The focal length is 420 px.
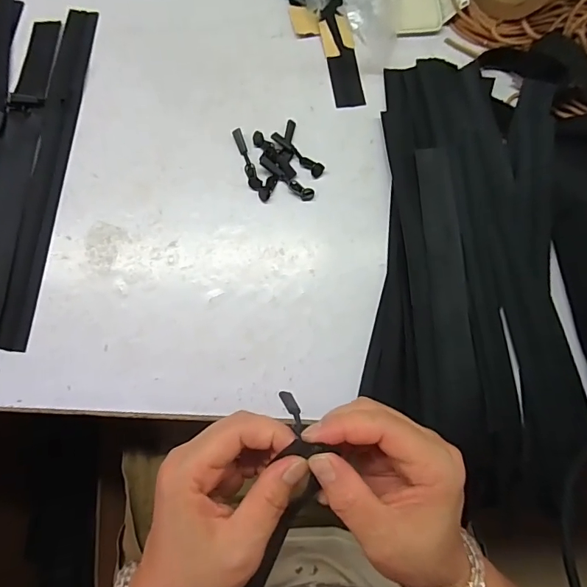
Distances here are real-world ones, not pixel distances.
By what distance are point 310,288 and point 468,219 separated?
0.518 ft

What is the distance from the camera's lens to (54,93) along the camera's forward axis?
40.0 centimetres

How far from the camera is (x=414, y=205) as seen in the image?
15.80 inches

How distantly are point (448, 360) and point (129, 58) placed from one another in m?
0.432

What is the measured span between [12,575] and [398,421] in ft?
3.275

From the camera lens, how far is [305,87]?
16.95 inches

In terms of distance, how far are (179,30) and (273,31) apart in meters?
0.100

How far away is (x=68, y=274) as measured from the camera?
0.375m

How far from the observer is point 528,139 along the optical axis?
409 millimetres

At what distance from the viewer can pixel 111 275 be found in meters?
0.379

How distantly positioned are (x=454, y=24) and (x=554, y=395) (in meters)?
0.381

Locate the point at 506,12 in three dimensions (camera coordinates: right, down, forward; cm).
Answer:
(21.0, -28.1, 43.1)

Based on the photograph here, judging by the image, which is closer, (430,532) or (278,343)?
(430,532)

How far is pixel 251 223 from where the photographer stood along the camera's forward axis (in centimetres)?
40.0

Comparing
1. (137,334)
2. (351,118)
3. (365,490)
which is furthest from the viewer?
(351,118)

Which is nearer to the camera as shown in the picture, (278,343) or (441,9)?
(278,343)

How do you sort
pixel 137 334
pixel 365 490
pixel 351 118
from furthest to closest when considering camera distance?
pixel 351 118 > pixel 137 334 > pixel 365 490

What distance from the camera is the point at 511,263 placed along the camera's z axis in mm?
403

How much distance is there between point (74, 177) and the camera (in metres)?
0.394

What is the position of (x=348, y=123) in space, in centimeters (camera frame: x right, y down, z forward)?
(5.3, -17.2, 42.7)

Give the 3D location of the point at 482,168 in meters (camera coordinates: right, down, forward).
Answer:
(0.179, -0.120, 0.415)

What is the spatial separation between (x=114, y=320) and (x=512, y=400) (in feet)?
1.182
